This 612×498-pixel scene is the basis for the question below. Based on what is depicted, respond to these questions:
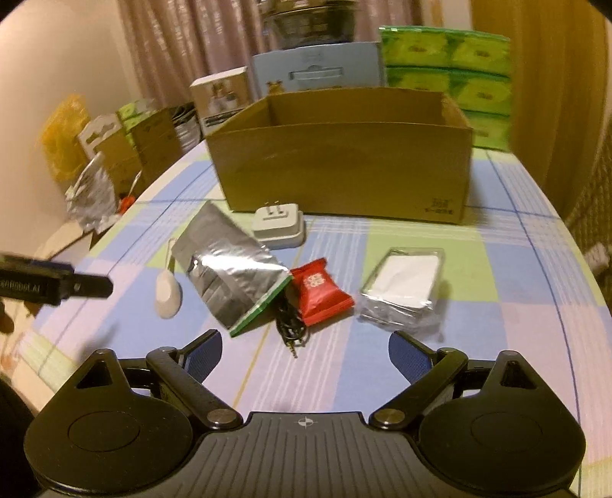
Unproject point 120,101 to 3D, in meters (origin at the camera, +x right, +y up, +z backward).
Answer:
(-1.331, 1.182, -1.493)

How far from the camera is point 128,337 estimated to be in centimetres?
27.3

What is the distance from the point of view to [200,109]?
1.902 ft

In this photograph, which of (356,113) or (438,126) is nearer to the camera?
(438,126)

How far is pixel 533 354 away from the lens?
0.615 feet

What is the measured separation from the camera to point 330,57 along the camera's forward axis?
1.541ft

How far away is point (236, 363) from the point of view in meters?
0.24

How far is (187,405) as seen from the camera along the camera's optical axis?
2.37 inches

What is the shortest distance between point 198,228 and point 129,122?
145.2 cm

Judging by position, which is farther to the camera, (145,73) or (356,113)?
(145,73)

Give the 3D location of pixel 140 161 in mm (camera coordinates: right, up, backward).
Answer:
(-748, 470, -1085)

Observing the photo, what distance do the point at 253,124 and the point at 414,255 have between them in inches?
13.99

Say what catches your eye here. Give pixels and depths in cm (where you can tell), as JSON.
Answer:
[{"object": "white spoon", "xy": [168, 295], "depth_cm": 29.3}, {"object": "white plug adapter", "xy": [278, 226], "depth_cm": 33.7}, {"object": "red snack packet", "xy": [319, 290], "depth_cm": 25.9}, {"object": "open cardboard box", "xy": [344, 168], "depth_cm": 32.5}, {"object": "coiled black audio cable", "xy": [291, 330]}, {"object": "clear-wrapped white pack", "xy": [404, 287]}]

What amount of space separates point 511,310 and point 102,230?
1254 millimetres

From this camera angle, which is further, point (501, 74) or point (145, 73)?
point (145, 73)

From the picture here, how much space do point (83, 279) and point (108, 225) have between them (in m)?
1.02

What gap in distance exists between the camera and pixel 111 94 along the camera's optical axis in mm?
1400

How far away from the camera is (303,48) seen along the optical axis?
1.534 feet
